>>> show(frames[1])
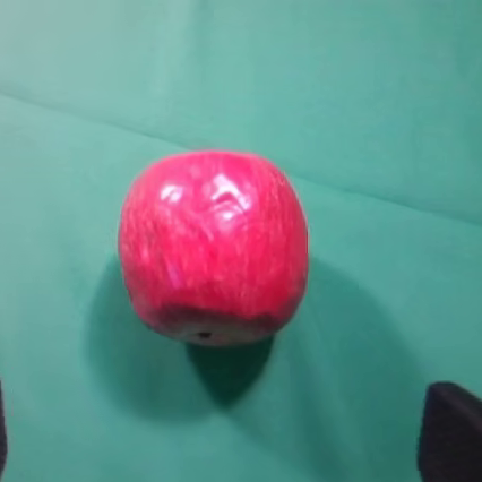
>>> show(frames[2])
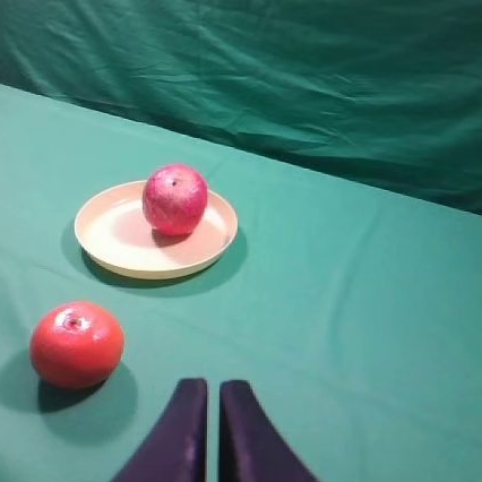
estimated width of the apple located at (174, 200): 2.8 in
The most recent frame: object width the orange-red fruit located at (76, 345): 2.9 in
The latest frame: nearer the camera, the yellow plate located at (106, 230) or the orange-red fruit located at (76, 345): The orange-red fruit
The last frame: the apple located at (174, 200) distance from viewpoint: 24.2 in
